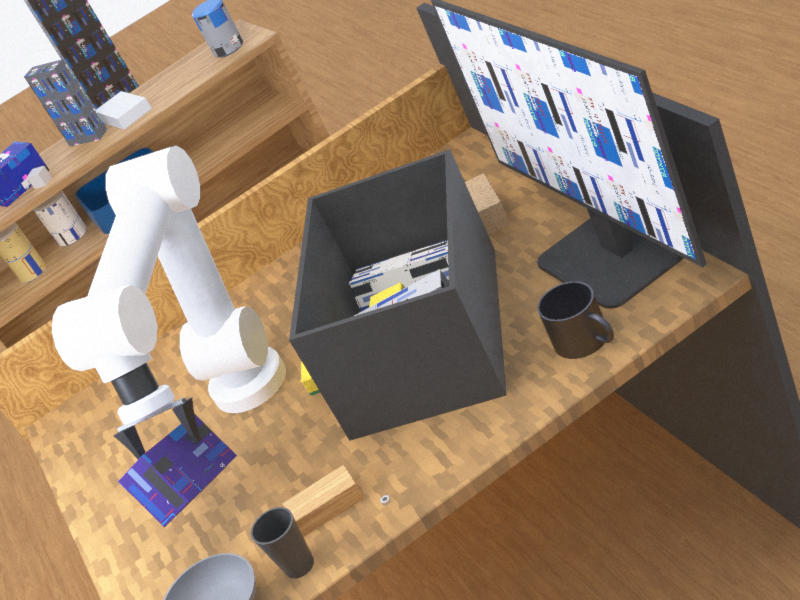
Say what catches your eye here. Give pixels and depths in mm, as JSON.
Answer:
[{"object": "box", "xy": [176, 471], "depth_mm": 1761}, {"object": "mug", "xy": [578, 328], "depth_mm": 1816}]

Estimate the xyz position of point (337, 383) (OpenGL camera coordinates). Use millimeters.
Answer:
(-94, -126, -1842)

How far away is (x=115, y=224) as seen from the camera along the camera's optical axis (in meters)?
1.89

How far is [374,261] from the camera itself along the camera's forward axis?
2161mm

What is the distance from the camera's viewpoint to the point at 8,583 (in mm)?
3080

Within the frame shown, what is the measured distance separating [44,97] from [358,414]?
3.815ft

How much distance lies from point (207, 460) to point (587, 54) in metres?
0.81

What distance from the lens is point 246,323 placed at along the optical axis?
2040 mm

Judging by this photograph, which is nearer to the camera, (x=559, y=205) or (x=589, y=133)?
(x=589, y=133)

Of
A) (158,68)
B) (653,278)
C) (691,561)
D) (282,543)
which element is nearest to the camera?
(282,543)

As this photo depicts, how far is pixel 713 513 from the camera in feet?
7.84

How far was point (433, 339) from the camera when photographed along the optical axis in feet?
5.86

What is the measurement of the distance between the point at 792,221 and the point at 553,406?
140.8cm

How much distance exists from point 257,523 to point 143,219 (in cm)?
50.6

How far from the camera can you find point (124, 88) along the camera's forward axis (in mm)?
4936

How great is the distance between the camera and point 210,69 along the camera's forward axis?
2692mm

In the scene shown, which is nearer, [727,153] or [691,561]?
[727,153]

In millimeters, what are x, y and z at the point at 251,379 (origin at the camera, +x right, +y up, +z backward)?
(-252, -135, -2077)
